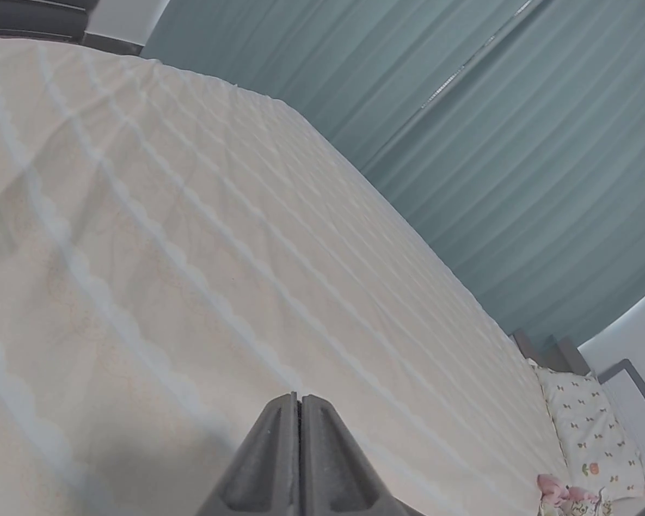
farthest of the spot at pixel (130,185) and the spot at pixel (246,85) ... spot at pixel (246,85)
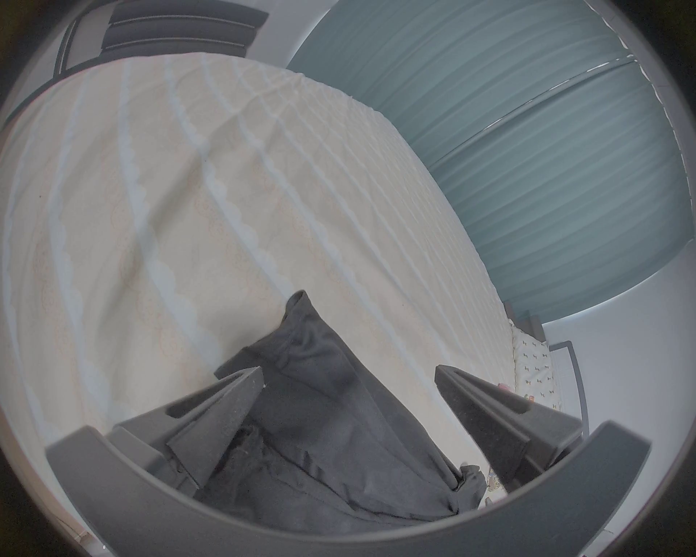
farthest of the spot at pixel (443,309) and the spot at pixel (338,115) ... spot at pixel (338,115)
